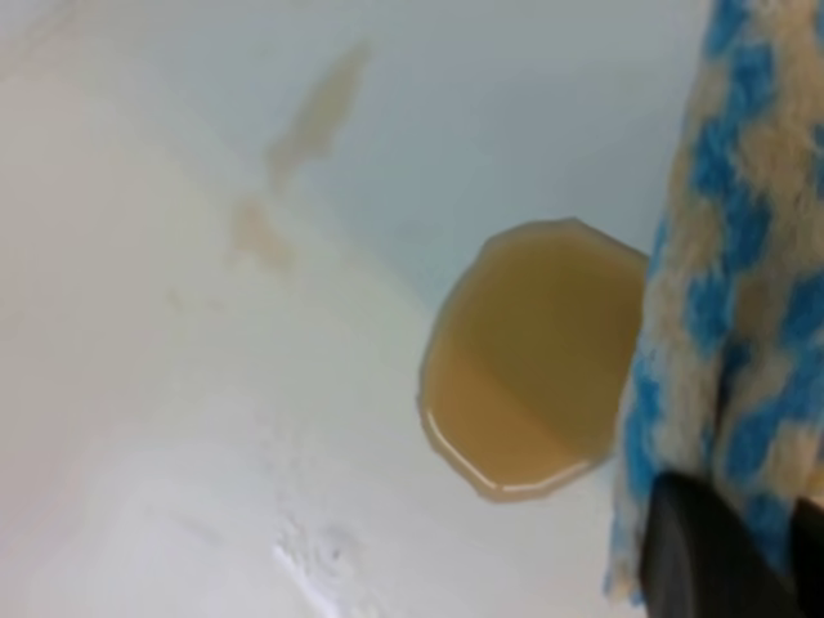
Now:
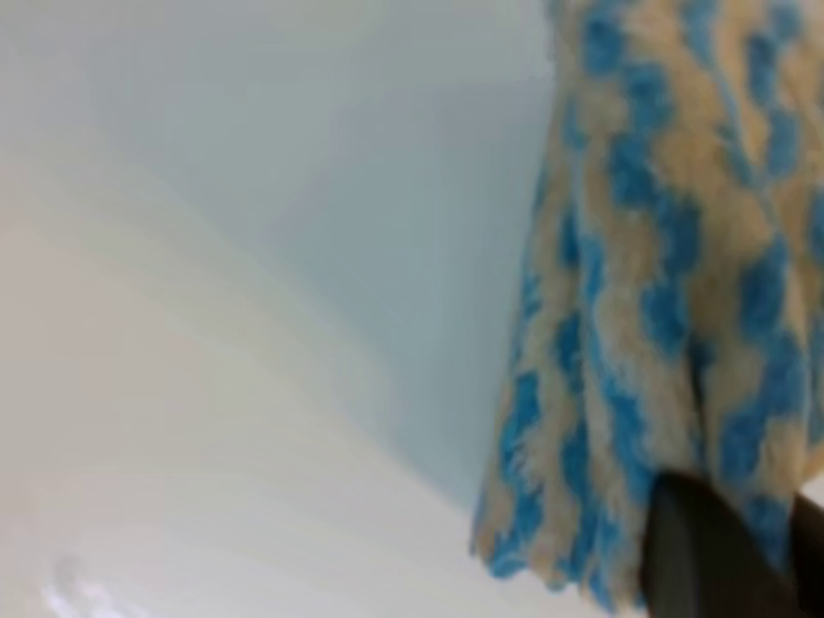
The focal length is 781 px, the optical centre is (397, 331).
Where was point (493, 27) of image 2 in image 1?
out of view
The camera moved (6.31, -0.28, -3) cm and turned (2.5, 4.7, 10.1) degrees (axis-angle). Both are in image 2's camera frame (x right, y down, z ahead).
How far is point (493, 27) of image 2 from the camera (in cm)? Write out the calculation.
Same point in image 1: out of view, so can't triangulate
Depth ≈ 17.5 cm
